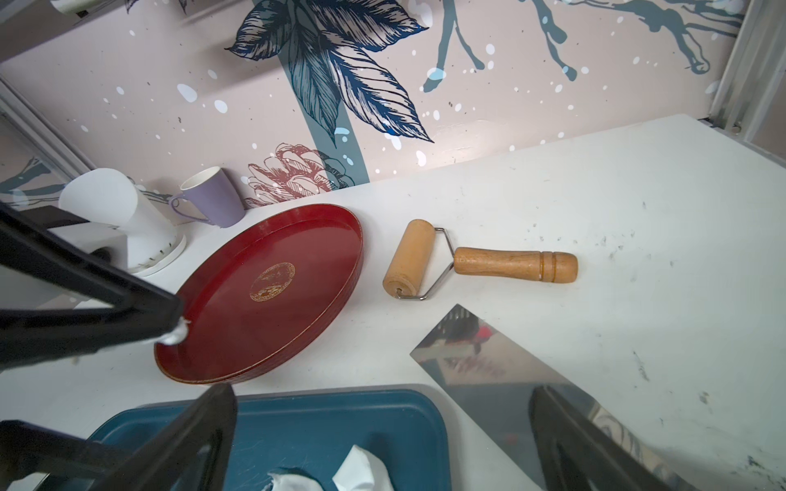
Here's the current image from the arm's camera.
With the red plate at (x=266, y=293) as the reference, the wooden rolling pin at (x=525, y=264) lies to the right in the picture.
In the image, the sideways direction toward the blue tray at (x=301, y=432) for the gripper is left.
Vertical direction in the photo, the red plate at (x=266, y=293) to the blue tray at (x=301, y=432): down.
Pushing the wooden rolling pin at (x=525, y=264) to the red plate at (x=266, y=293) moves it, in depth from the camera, farther
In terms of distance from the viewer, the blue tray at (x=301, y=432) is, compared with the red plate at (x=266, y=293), closer.
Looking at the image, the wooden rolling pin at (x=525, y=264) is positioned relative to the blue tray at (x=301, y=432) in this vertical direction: up.
